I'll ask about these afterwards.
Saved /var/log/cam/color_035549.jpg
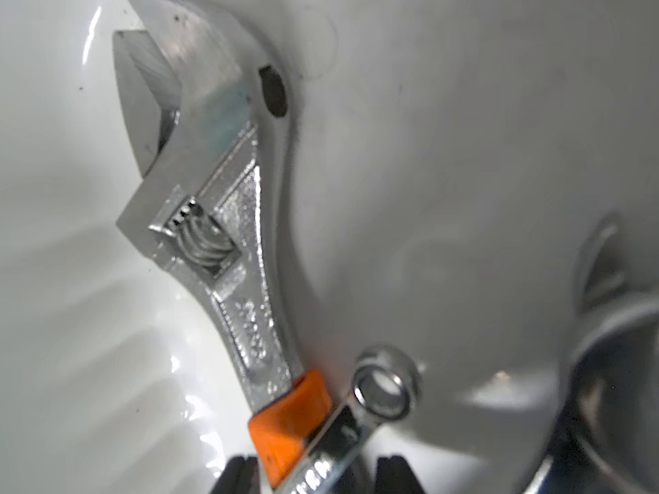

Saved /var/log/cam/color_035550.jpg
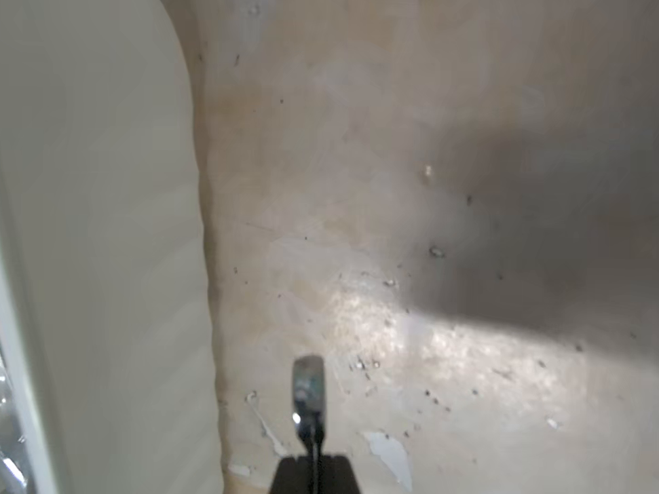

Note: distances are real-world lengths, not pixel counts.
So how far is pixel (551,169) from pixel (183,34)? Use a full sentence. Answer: In the real scene, pixel (551,169) and pixel (183,34) are separated by 3.7 inches, point to point.
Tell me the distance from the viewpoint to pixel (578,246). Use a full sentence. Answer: Seen from the camera, pixel (578,246) lies at a depth of 3.9 inches.
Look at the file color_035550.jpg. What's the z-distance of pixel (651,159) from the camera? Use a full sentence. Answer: Pixel (651,159) appears at a camera distance of 3.5 inches.
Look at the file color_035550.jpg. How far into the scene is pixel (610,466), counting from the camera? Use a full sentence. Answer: Pixel (610,466) lies at roughly 4.4 inches from the camera.
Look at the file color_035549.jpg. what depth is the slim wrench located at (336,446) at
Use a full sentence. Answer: The z-distance from the camera to the slim wrench located at (336,446) is 4.0 inches.
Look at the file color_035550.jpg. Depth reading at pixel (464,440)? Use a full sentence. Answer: The depth of pixel (464,440) is 4.9 inches.
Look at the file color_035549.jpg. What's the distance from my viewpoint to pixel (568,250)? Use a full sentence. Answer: Judging by eye, pixel (568,250) is 3.1 inches from the camera.
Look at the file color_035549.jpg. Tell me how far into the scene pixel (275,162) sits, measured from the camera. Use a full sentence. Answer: The camera's distance to pixel (275,162) comes out to 3.5 inches.
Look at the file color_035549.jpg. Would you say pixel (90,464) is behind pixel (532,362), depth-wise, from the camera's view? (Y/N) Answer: Y
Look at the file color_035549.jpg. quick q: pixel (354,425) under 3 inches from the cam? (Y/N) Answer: N
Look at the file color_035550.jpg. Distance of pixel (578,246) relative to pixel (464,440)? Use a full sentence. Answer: Taking depth into account, pixel (464,440) and pixel (578,246) are 2.2 inches apart.
